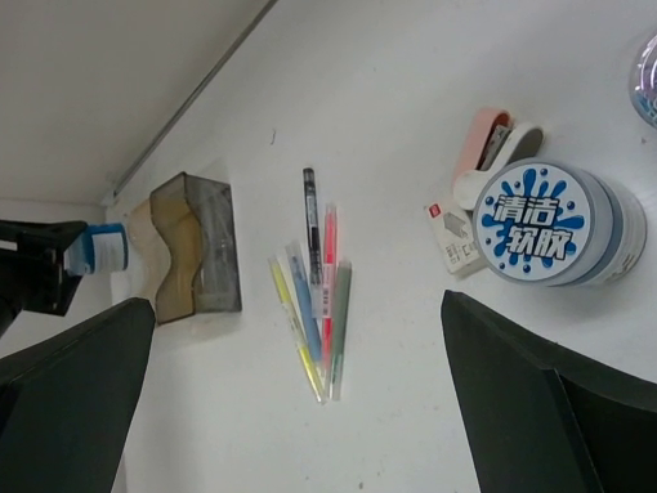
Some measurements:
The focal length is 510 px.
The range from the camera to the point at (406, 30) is 41.1 centimeters.
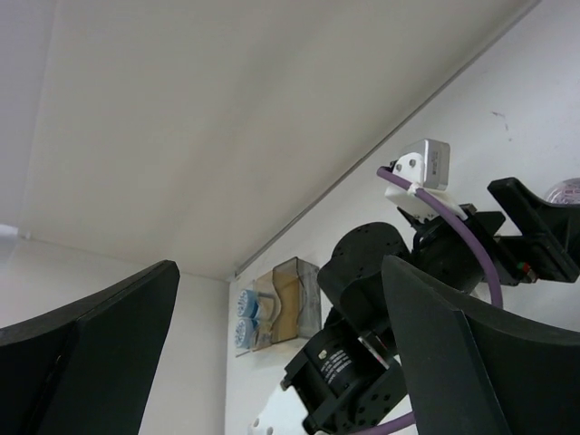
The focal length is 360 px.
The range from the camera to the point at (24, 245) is 88.7 centimeters.
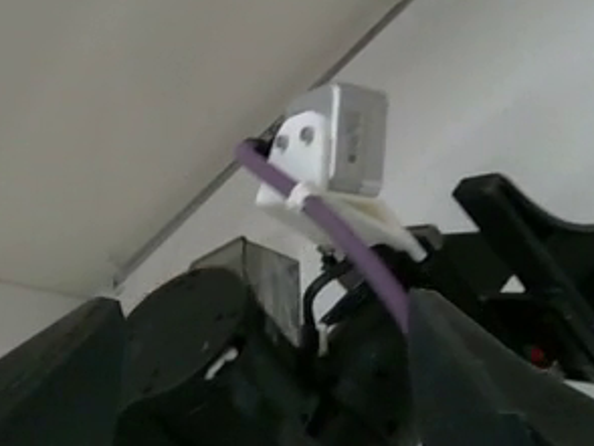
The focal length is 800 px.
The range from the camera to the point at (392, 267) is 30.5 centimeters.
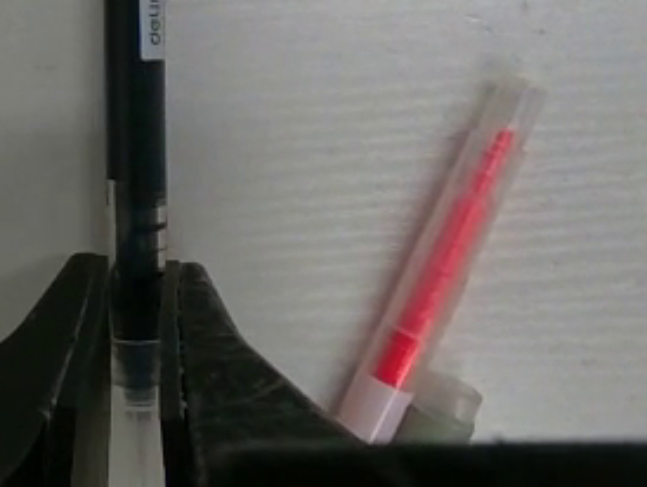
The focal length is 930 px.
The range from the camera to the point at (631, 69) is 15.9 centimeters.
